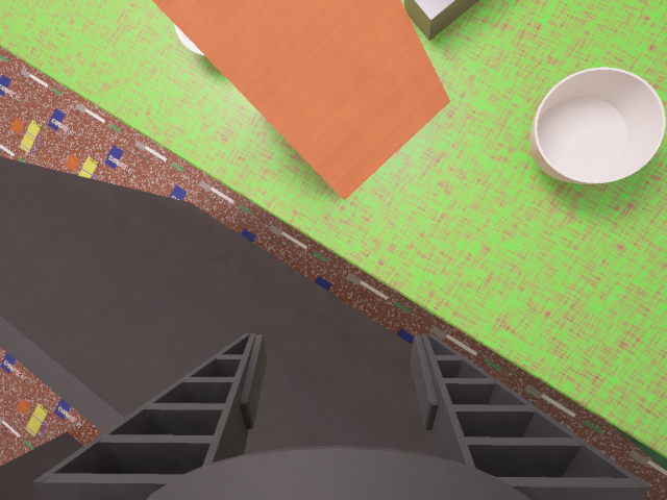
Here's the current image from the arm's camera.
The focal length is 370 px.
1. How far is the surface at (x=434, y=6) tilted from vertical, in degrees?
approx. 90 deg
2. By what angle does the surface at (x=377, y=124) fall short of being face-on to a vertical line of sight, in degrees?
approx. 49 deg
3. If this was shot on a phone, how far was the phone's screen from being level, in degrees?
approx. 12 deg
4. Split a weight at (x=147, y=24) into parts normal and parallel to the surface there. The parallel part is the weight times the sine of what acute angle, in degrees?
approx. 0 deg
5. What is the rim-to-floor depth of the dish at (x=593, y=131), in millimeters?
approx. 34 mm
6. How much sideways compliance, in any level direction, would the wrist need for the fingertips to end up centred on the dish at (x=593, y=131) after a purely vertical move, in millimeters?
approx. 213 mm
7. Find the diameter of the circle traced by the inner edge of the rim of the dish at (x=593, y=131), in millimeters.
approx. 87 mm
